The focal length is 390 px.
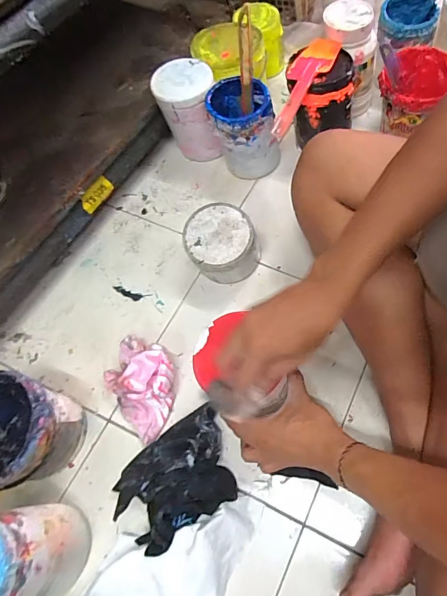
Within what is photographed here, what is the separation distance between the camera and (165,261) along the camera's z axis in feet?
2.241

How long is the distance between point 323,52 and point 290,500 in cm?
65.9

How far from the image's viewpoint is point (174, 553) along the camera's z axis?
1.621 ft

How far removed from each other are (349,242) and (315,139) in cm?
20.2

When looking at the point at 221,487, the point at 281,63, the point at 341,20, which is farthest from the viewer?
the point at 281,63

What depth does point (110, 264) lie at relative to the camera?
71.4 centimetres

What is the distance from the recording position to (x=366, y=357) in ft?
1.601

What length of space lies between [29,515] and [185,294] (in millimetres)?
322

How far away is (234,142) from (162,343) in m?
0.335

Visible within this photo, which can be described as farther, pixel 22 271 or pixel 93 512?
pixel 22 271

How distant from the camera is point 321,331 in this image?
35.2 centimetres

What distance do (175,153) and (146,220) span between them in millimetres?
150

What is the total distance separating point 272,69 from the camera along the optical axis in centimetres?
79.2

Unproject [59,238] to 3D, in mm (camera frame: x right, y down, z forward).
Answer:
(-240, -99, 678)

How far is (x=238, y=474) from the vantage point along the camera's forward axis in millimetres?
523

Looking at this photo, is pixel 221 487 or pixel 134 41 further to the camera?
pixel 134 41

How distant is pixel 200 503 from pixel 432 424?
29.5 centimetres

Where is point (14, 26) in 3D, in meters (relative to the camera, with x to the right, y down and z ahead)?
(-0.227, -0.315, 0.494)

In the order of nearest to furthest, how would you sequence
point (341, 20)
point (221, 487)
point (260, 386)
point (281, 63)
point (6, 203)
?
point (260, 386) → point (221, 487) → point (341, 20) → point (6, 203) → point (281, 63)

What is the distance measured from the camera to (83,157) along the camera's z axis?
704 mm

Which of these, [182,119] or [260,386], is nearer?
[260,386]

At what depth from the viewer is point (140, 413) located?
22.67 inches

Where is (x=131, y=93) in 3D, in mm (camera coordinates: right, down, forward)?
(-153, -376, 739)
